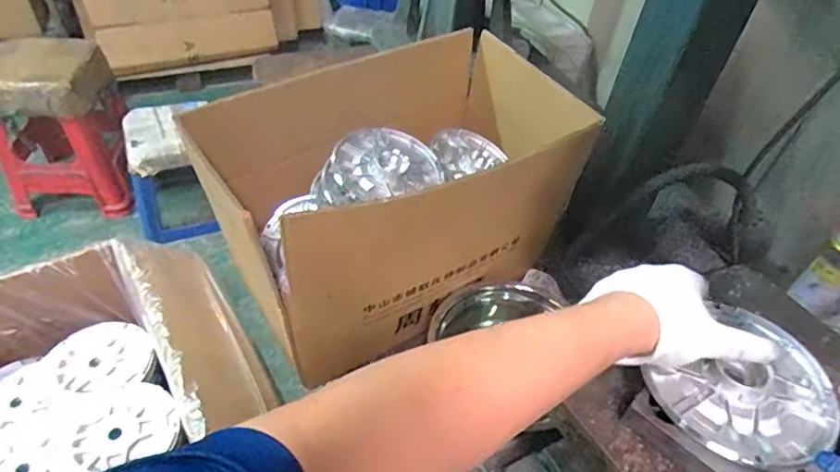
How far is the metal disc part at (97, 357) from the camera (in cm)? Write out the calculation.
Edges: (37, 363), (154, 345)
Actual size ~ 16.0 cm
Size in the image = sqrt((154 - 37)**2 + (363 - 345)**2) = 118 px
Focal length ~ 550 px
Depth = focal length * actual size / size in the image = 550 * 16.0 / 118 = 74.6 cm
